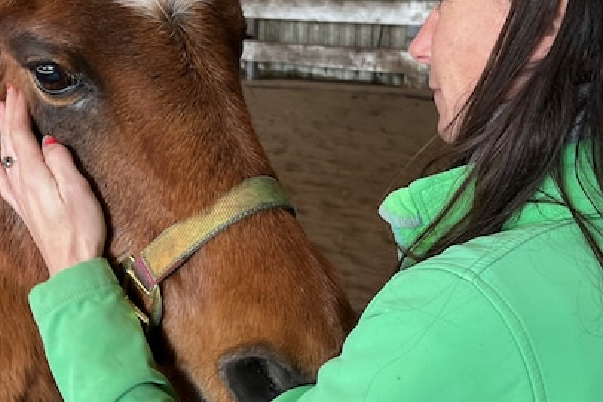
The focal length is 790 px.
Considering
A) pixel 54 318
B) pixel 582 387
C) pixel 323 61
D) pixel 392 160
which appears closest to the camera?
pixel 582 387

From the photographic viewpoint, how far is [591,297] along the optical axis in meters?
0.89

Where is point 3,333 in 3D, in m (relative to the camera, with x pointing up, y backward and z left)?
(-0.25, -1.42, 0.55)

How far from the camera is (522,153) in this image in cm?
96

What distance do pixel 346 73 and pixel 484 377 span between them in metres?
9.23

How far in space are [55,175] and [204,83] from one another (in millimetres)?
273

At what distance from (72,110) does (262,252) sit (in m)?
0.38

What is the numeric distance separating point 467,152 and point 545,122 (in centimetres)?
13

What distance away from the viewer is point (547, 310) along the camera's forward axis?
843mm

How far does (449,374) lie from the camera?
800 mm

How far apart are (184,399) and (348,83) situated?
28.3ft

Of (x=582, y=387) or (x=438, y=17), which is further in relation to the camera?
(x=438, y=17)

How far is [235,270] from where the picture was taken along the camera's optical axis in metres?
1.14

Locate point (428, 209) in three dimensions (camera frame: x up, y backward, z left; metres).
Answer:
(-0.01, -1.12, -0.17)

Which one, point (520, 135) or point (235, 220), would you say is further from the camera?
point (235, 220)

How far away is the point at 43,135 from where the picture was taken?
1.24 meters

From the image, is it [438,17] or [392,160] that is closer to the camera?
[438,17]

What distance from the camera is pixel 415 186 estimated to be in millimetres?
1147

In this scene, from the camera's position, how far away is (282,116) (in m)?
7.83

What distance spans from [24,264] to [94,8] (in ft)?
1.56

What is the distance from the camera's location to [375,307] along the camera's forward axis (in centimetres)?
89

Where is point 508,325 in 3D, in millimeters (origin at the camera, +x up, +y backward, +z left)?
(-121, -819, -201)

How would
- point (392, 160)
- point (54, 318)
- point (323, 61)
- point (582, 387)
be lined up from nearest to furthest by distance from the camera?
point (582, 387) → point (54, 318) → point (392, 160) → point (323, 61)
